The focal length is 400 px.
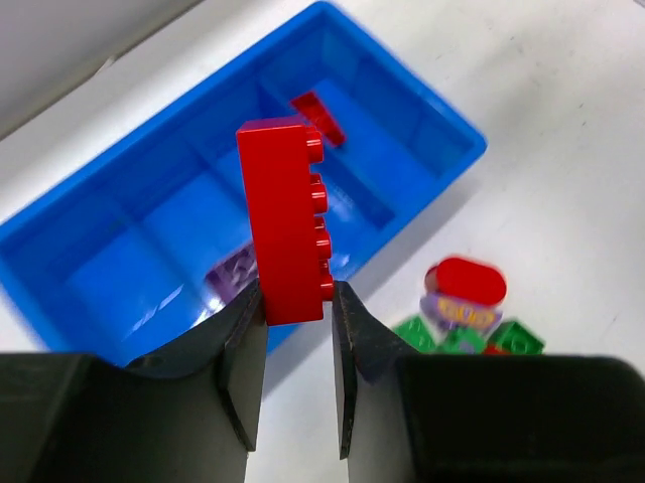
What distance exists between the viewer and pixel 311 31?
0.36 m

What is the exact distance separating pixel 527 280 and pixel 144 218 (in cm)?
36.8

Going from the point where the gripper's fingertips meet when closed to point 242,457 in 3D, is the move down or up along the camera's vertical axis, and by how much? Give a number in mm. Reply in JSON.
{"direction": "down", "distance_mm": 35}

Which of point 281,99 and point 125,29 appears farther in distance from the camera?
point 125,29

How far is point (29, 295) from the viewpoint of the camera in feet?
0.89

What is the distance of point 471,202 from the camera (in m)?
0.40

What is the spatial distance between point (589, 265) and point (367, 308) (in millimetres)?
225

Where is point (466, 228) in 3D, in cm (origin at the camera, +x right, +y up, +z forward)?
(14.9, 1.6, 38.8)

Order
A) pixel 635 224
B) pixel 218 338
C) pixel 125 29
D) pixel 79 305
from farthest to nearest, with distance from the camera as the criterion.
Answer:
pixel 125 29 > pixel 635 224 > pixel 79 305 > pixel 218 338

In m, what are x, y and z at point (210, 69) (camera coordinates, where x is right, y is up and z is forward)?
(-0.112, 0.189, 0.422)

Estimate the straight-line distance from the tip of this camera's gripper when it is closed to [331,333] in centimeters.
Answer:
21.5

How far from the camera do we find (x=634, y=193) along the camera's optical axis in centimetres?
40.7

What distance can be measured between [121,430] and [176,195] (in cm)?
35.8

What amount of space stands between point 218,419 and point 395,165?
0.36 metres

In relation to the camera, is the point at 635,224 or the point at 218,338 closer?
the point at 218,338

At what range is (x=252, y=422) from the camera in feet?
0.35

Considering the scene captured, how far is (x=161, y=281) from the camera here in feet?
1.17

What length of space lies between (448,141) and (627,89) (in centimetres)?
27.2

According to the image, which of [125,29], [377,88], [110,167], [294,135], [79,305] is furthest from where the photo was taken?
[125,29]

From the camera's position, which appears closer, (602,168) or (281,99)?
(281,99)

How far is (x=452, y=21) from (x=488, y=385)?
524 mm

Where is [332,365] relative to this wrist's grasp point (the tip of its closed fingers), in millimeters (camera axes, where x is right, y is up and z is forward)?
(20, -89, 198)

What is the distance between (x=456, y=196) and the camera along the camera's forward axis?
397 millimetres

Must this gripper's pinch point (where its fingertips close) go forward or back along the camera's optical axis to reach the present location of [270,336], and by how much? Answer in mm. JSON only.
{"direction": "forward", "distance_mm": 119}

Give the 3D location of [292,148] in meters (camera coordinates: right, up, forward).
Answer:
(-0.006, 0.027, 0.111)

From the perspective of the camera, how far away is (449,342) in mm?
322

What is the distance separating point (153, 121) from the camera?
12.14 inches
